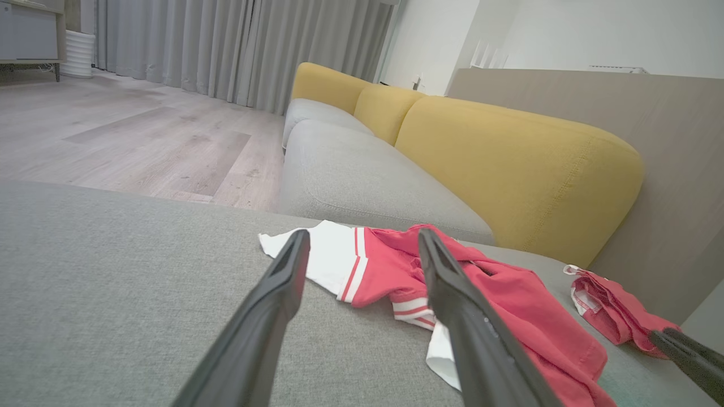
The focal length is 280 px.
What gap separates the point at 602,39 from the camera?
1109mm

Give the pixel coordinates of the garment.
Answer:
(396, 266)

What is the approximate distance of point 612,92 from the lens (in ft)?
2.868

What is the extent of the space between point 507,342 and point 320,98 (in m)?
2.798

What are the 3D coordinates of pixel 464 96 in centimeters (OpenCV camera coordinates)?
(61.3, -72.4, 164.5)

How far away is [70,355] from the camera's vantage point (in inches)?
6.15

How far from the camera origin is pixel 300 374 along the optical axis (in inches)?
7.54

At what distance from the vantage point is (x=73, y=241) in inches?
9.39

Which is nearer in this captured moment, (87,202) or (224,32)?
(87,202)

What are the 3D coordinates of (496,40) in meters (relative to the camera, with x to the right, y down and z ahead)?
(0.837, -1.106, 1.690)

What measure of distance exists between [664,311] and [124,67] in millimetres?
4222

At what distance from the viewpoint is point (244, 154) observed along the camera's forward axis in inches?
67.37

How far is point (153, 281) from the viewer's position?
224mm

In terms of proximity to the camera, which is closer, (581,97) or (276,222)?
(276,222)

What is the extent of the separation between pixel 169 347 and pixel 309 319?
100 mm

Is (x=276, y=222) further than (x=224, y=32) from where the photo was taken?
No

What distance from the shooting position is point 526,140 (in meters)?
0.802

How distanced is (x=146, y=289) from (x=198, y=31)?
141.95 inches
